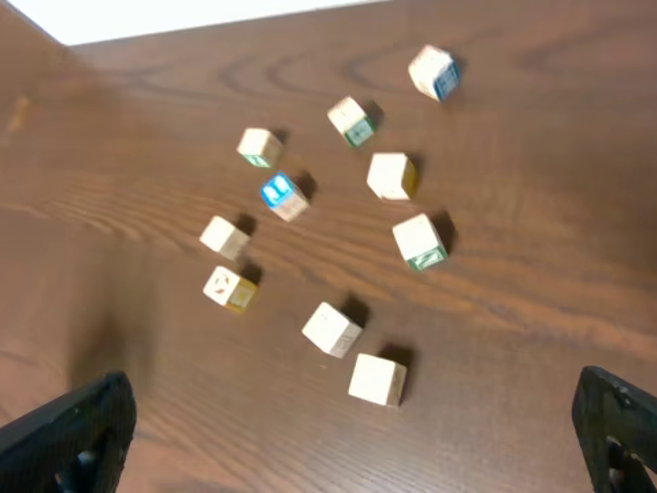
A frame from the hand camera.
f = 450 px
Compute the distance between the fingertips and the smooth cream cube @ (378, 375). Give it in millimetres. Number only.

235

